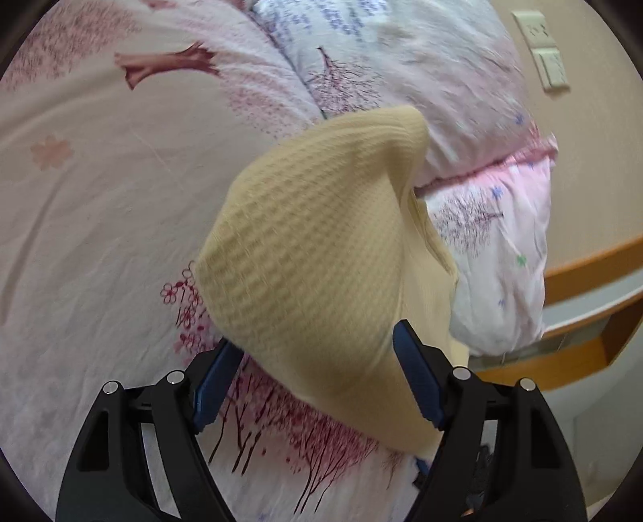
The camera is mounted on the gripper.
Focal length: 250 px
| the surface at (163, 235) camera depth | 99 mm |
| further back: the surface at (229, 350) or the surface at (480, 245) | the surface at (480, 245) |
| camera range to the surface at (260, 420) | 116 mm |
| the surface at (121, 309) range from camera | 74 mm |
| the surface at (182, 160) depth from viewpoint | 114 mm |
